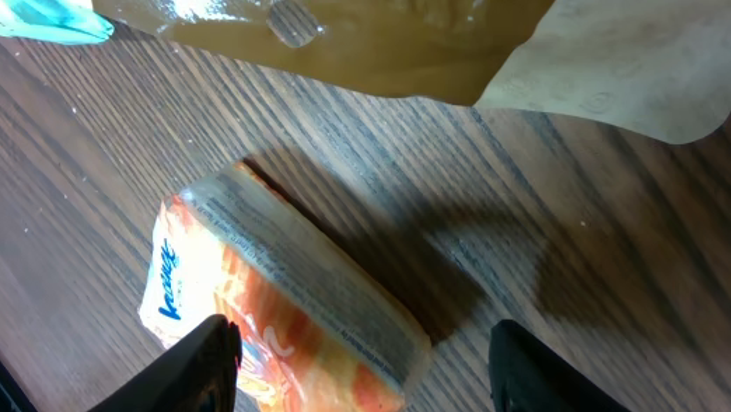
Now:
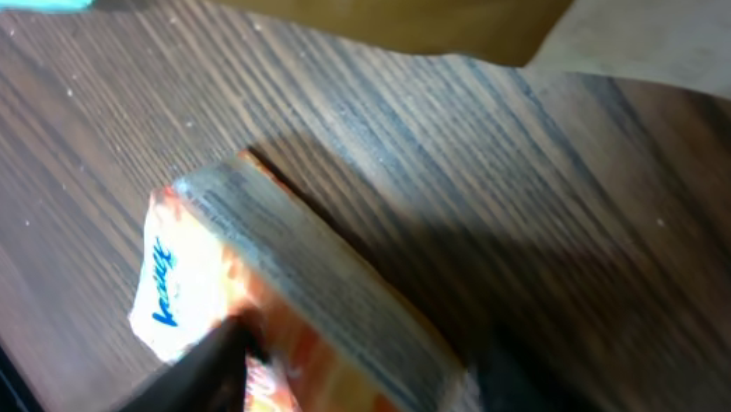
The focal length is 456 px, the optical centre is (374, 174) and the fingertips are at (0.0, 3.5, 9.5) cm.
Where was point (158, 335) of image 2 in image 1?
[164, 328]
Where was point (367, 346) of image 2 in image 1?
[349, 325]
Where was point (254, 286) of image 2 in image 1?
[252, 279]
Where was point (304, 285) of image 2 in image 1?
[295, 276]
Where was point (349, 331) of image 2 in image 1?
[333, 313]
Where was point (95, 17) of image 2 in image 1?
[102, 44]
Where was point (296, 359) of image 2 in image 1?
[288, 340]
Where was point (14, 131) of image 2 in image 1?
[16, 143]
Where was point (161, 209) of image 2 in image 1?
[170, 215]
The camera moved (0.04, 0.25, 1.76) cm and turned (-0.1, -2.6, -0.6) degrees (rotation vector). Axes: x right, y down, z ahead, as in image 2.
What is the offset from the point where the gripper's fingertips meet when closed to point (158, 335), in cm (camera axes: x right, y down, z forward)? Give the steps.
Match in image 1: (164, 328)
Lens distortion: small
Corrected for the turn = (164, 328) rotated by (0.1, 2.6, 0.6) degrees = (187, 322)
Parallax in x = 187 - 158 = 29 px
Pixels from centre = 187 - 374 = -187 px
Depth = (focal length * move right - pixels from centre * move ahead) / parallax = (456 * 0.04 - (-187) * 1.76) / 29 = (18.24 - (-329.12)) / 29 = 347.36 / 29 = 12.0 cm
Right of the camera = (x - centre x) * depth / focal length = (158 - 374) * 12.0 / 456 = -5.7 cm
Down from the camera = (y - centre y) * depth / focal length = (335 - 174) * 12.0 / 456 = 4.2 cm
From the fingertips = (right, down, depth) - fingertips = (-5.7, 4.2, 12.0) - (0.0, 3.5, 9.5) = (-5.7, 0.7, 2.5) cm
Between the fingers? no
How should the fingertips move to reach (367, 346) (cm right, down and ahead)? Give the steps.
Match in image 1: (349, 325)
Lens distortion: small, but the shift is too small to rely on once the turn is undone
Depth by eye ≈ 8.6 cm
Right of the camera = (x - centre x) * depth / focal length = (367 - 374) * 8.6 / 456 = -0.1 cm
Down from the camera = (y - centre y) * depth / focal length = (346 - 174) * 8.6 / 456 = 3.2 cm
From the fingertips = (right, down, depth) - fingertips = (-0.1, 3.2, 8.6) - (0.0, 3.5, 9.5) = (-0.1, -0.3, -0.9) cm
Between the fingers? yes
